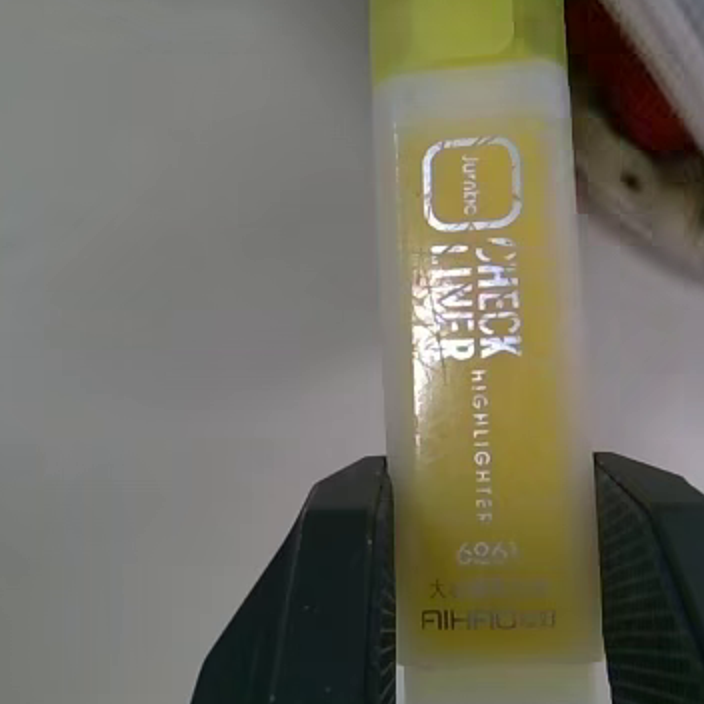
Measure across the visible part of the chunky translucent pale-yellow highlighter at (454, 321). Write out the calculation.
Real size ≈ 2.2 cm
Edges: (384, 325), (576, 316)
Size in pixels = √((576 − 384)² + (325 − 316)²) = 192 px
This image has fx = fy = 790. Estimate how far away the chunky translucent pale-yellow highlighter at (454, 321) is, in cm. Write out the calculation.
Depth = focal length × real size ÷ size in pixels = 790 × 2.2 ÷ 192 = 9.1 cm
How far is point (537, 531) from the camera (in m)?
0.09
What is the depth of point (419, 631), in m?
0.09
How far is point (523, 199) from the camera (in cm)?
9.2
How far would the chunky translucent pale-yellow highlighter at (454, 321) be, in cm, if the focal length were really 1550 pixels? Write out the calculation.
Depth = focal length × real size ÷ size in pixels = 1550 × 2.2 ÷ 192 = 17.8 cm
